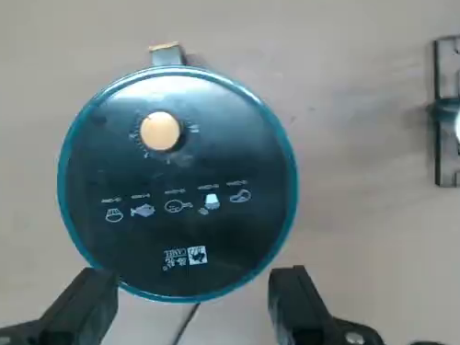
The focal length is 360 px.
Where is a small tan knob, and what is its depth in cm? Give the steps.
Position in the image: (161, 128)
Edge pixels: (146, 118), (174, 145)
Size in pixels = √((174 − 146)² + (145 − 118)²) = 39 px
Physical size ≈ 3.0 cm
Distance = focal length × physical size ÷ size in pixels = 360 × 3.0 ÷ 39 = 27.7 cm
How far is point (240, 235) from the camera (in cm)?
31.0
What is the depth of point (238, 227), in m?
0.31
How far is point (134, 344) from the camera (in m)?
0.61
